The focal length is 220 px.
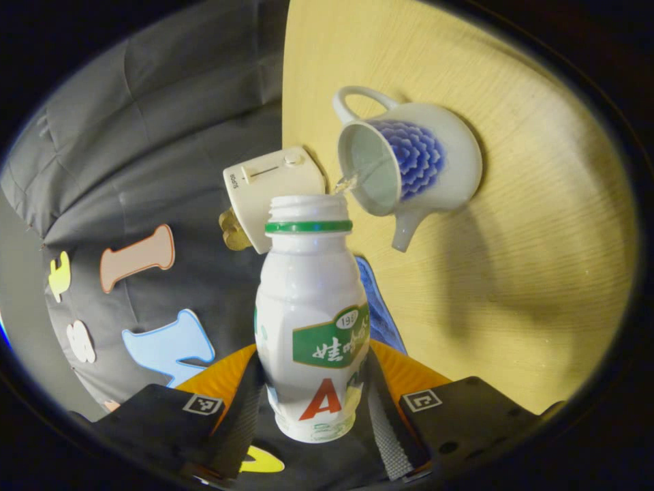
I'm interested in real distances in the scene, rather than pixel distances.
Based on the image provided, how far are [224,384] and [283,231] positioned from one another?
8.5 centimetres

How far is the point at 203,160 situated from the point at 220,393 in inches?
26.96

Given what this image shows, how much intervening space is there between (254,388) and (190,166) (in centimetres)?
68.6

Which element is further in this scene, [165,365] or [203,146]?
[203,146]

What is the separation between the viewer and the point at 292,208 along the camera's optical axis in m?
0.09

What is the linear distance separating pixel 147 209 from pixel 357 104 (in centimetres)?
65.1

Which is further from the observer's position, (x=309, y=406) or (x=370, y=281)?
(x=370, y=281)

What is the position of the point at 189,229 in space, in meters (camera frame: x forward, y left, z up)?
(0.512, 0.370, 0.052)

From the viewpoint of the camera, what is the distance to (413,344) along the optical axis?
33.5 cm

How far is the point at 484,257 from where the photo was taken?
0.16 m

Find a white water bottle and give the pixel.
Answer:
[310,301]

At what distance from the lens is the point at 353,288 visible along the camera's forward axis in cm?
9.3

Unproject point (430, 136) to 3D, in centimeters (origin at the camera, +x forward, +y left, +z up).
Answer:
(12.0, -7.2, 8.4)

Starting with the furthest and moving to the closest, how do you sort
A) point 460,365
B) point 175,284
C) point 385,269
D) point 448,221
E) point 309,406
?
point 175,284
point 385,269
point 460,365
point 448,221
point 309,406

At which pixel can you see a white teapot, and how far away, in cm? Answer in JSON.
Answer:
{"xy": [449, 163], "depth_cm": 12.5}

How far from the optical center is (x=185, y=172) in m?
0.54

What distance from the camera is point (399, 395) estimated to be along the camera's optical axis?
0.07 m

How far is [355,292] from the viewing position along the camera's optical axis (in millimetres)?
93

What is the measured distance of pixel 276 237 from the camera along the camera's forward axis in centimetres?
9.1
